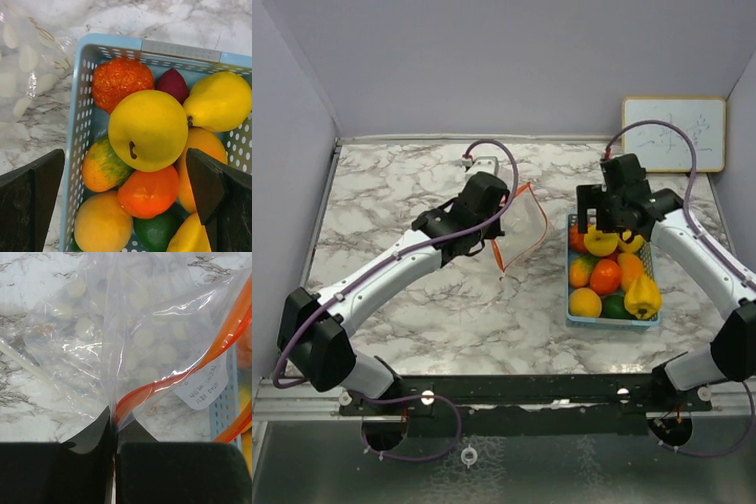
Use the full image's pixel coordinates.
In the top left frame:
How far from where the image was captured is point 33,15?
0.285 meters

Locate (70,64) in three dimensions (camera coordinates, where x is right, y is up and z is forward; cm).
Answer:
(-7.7, 8.7, 29.4)

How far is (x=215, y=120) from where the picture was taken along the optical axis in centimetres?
21.5

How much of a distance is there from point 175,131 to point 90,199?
0.562 feet

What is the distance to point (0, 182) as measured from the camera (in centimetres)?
8.9

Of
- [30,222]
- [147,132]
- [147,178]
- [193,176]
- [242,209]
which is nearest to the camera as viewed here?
[242,209]

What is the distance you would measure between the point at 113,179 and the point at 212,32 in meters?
0.234

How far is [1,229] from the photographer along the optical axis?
0.259ft

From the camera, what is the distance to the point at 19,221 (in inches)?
3.57

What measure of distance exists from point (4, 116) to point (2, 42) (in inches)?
4.14

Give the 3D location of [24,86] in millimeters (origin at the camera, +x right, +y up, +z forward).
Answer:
(-148, 58, 305)

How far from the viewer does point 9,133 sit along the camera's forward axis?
0.322 metres

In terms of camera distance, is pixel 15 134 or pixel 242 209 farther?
pixel 15 134

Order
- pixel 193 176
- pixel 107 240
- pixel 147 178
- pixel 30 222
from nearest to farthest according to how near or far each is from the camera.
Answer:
pixel 30 222
pixel 193 176
pixel 147 178
pixel 107 240

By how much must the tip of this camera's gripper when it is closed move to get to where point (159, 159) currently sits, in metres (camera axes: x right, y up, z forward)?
(0.031, -0.012, 0.038)

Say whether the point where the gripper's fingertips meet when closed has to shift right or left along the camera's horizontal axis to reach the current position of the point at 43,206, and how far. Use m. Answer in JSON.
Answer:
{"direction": "left", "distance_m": 0.045}

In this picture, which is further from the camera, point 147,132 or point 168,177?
point 168,177

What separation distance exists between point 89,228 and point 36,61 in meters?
0.238

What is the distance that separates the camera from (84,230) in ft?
0.858

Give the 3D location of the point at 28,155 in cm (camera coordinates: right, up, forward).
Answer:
(-15.1, -4.6, 32.6)

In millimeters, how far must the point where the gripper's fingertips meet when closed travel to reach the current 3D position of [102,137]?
124

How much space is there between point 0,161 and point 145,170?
0.253 meters

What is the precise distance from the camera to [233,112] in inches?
8.35

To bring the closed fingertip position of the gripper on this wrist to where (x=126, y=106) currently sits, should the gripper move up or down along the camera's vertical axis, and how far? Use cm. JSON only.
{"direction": "up", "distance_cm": 3.6}

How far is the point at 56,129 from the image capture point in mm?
315

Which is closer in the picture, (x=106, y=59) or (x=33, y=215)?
(x=33, y=215)

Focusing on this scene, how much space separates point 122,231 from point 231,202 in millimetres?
215
